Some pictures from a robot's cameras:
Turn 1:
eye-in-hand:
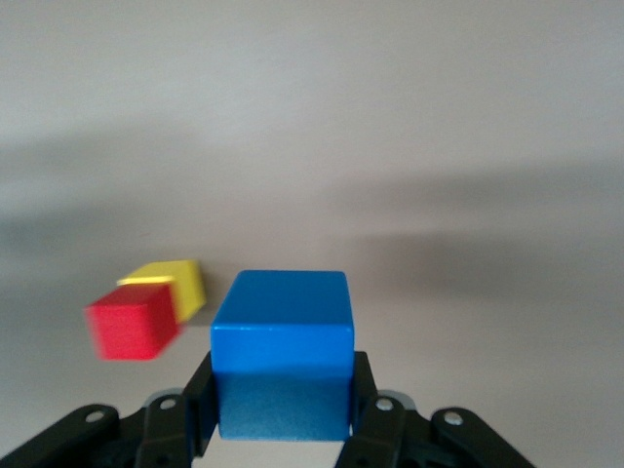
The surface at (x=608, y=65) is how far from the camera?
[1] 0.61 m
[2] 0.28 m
2
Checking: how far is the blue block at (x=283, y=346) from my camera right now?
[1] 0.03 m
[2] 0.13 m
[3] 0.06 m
2
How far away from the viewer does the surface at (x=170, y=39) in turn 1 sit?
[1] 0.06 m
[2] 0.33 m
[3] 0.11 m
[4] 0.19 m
2
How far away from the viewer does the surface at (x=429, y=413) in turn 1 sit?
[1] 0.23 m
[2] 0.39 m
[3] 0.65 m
2
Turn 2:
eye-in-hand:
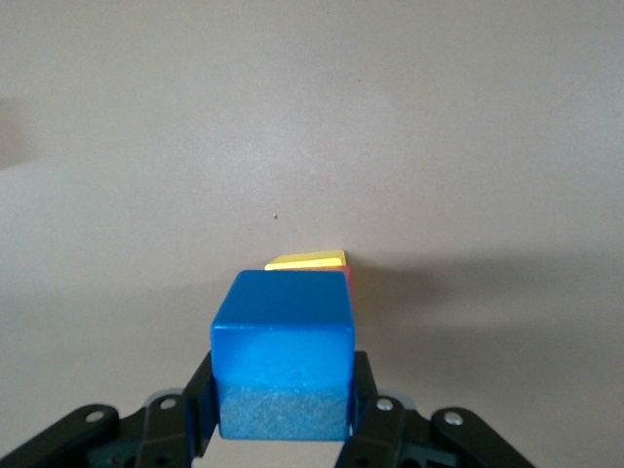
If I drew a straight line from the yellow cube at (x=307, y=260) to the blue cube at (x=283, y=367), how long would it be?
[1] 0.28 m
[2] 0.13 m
2
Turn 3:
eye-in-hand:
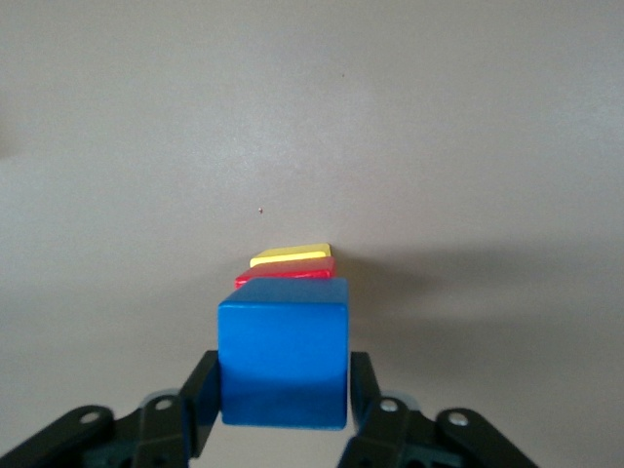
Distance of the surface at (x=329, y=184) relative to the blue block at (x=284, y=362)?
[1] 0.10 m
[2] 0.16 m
2
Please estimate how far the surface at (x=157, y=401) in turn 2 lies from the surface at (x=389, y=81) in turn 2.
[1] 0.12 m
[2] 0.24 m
2
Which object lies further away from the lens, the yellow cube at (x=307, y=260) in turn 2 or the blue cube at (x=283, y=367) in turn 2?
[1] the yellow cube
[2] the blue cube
1
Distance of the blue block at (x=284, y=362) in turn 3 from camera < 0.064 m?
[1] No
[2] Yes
1
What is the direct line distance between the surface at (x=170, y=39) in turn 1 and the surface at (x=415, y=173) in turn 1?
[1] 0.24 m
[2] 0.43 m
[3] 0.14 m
1
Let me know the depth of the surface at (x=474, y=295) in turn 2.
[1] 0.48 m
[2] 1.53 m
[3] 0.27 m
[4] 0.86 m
3
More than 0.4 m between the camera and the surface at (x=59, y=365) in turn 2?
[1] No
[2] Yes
1
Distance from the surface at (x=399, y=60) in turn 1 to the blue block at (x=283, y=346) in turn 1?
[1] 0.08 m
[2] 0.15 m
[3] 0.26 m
3
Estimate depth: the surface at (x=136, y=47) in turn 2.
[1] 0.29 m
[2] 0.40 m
1
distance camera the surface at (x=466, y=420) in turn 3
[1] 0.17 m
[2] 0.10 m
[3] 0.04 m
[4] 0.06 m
2
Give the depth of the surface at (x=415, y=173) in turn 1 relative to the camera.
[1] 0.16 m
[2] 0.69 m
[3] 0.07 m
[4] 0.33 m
4
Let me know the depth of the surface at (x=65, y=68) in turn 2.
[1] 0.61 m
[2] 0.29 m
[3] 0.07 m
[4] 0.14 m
2
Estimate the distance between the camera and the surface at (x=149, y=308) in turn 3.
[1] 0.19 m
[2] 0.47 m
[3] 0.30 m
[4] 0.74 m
3
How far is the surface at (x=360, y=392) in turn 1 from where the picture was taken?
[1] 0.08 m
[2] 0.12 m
2
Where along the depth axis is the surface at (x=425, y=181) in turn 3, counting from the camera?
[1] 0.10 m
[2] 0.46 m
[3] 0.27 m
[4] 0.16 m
3
